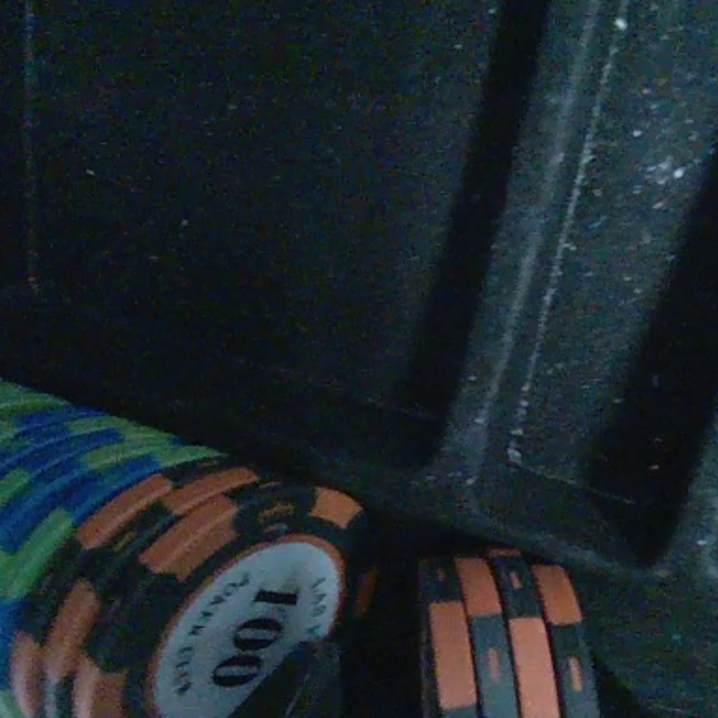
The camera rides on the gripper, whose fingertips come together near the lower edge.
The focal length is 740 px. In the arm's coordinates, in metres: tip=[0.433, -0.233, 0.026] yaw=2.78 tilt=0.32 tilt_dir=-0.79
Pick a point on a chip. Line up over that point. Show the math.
Chip: at (252, 578)
Spot straight below the gripper: (444, 691)
Gap right in the picture ≈ -0.018 m
Gap up in the picture ≈ 0.022 m
Picture right, in the arm's axes = (cos(yaw), sin(yaw)) = (cos(2.78), sin(2.78)) = (-0.935, 0.354)
Picture up, in the arm's axes = (-sin(yaw), cos(yaw)) = (-0.354, -0.935)
Move = gap right × picture right + gap up × picture up = -0.018 × (-0.935, 0.354) + 0.022 × (-0.354, -0.935) = (0.009, -0.027) m
Target = tip + move = (0.433, -0.233) + (0.009, -0.027) = (0.442, -0.260) m
Distance to move = √(0.009² + (-0.027)²) = 0.028 m
Already lined up (within 0.02 m)? 0.028 ≥ 0.02, so no
